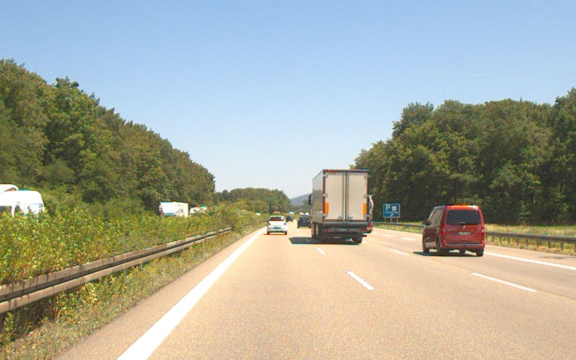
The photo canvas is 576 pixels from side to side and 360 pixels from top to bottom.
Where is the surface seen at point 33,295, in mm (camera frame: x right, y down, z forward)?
(-3131, 1358, 10842)

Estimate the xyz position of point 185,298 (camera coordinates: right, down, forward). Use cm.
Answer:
(-187, 206, 1595)

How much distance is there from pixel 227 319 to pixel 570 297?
745 cm

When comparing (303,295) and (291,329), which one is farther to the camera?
(303,295)

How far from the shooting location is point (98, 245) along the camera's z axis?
14.0 meters

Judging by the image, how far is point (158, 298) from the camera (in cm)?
1584

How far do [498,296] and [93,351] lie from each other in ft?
31.6

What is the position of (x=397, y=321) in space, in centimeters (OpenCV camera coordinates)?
(159, 196, 1271)

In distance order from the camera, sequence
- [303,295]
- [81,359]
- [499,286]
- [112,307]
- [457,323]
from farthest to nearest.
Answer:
[499,286]
[303,295]
[112,307]
[457,323]
[81,359]

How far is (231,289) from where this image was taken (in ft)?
59.8

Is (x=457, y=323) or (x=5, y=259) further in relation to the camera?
(x=457, y=323)

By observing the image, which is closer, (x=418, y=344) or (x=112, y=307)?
(x=418, y=344)

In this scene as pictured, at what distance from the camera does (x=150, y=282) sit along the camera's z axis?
18150mm

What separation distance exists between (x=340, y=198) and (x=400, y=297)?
31729 mm

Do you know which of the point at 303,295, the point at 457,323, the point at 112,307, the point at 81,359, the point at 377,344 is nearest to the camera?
the point at 81,359

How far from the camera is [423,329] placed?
12.0m

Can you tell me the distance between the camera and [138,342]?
34.4 feet

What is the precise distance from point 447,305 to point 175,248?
43.8 feet

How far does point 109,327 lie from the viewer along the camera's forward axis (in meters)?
11.9

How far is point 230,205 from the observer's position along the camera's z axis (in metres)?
62.5

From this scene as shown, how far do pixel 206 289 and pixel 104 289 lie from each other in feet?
11.8

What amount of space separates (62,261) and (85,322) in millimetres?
872

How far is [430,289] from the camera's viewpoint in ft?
61.4
